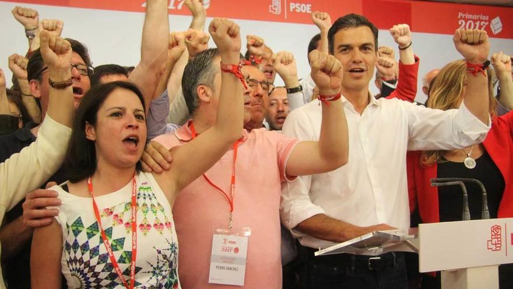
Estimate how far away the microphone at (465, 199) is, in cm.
176.8
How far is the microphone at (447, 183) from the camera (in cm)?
174.5
